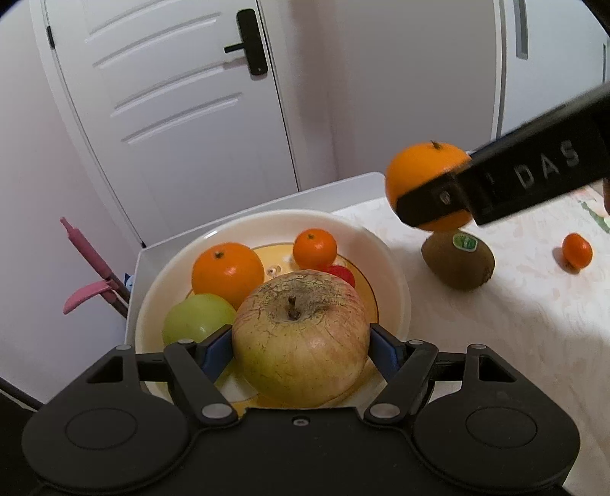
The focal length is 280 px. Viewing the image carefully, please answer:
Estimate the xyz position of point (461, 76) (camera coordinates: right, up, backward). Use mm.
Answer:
(299, 352, -383)

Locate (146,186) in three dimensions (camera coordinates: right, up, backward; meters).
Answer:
(-0.638, 0.322, -1.017)

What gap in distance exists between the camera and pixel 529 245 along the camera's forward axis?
0.744 ft

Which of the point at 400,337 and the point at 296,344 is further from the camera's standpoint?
the point at 400,337

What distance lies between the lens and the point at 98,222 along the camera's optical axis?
2.990ft

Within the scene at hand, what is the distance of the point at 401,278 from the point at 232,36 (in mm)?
1047

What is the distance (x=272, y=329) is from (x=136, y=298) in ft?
0.521

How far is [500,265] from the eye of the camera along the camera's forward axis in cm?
21.8

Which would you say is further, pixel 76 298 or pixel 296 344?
pixel 76 298

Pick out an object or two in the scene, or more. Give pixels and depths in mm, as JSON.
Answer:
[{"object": "apple", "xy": [300, 337], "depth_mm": 114}, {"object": "green fruit", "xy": [196, 318], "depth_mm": 160}, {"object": "bowl", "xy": [389, 261], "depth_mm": 202}, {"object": "table", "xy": [514, 324], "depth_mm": 175}, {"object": "kiwi", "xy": [457, 260], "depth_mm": 194}]

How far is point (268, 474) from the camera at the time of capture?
1.66 inches

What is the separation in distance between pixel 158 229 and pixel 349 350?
1257 millimetres

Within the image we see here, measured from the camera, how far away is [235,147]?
41.33 inches

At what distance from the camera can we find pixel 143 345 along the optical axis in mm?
176

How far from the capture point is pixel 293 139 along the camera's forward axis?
1.103 m

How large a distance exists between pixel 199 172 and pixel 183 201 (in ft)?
0.494

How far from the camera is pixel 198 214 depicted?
3.905ft

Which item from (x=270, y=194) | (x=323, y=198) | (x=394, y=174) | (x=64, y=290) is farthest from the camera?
(x=270, y=194)
